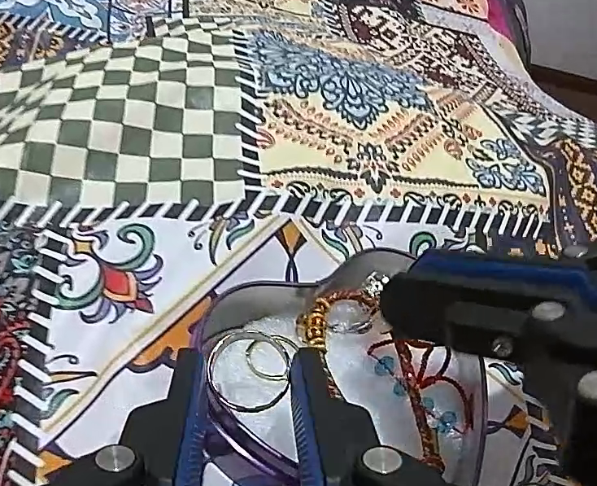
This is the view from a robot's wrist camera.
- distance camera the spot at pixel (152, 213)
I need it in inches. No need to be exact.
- 8 in, roughly.
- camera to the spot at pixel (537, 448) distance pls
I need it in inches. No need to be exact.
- The spot at pixel (537, 448) sits about 7 in away.
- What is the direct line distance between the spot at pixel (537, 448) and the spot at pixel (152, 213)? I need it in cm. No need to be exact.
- About 19 cm, straight-line.
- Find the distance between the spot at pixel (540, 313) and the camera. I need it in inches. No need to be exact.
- Depth: 4 in.
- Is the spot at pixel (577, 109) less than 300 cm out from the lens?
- yes
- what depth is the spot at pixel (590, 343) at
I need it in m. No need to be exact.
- That's 0.08 m.
